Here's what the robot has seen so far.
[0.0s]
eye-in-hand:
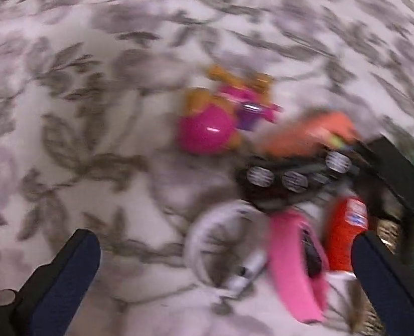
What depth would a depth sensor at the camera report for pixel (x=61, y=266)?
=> roughly 85mm
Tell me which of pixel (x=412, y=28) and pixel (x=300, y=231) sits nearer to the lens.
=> pixel (x=300, y=231)
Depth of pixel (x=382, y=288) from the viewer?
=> roughly 81mm
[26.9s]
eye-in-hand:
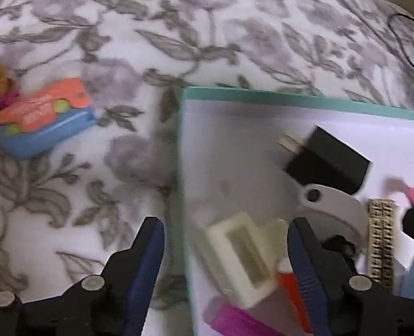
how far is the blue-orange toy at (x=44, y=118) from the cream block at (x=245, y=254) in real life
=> roughly 149mm
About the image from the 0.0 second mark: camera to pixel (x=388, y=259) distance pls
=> roughly 83mm
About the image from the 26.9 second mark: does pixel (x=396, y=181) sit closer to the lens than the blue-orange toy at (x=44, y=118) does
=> nope
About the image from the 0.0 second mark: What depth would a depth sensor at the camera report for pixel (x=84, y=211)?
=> roughly 187mm
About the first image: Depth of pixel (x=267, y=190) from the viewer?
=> roughly 158mm
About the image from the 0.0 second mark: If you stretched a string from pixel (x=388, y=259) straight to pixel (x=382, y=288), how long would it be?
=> roughly 10mm
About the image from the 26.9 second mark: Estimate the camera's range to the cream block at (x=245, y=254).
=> roughly 171mm
